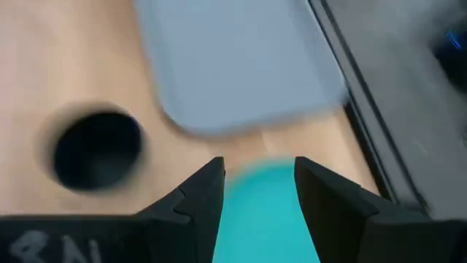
Question: does the gripper need to shift left to line up with the plate at 263,215
Answer: No.

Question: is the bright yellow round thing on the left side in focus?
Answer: it's black, not yellow, and it's blurry

Question: How big is the sideways gap from the hand to the tray at 233,66, and which way? Reply in plain English.
Answer: To be in line with the tray at 233,66, the fingertips should slide 0.9 cm left.

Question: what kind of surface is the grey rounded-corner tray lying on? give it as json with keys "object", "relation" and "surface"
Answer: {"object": "grey tray", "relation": "on", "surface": "light wood-coloured tabletop"}

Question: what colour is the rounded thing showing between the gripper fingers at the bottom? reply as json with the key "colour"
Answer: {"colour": "teal"}

Question: Quick one: depth of the plate at 263,215? Reply in plain English.
Answer: The depth of the plate at 263,215 is 34.1 cm.

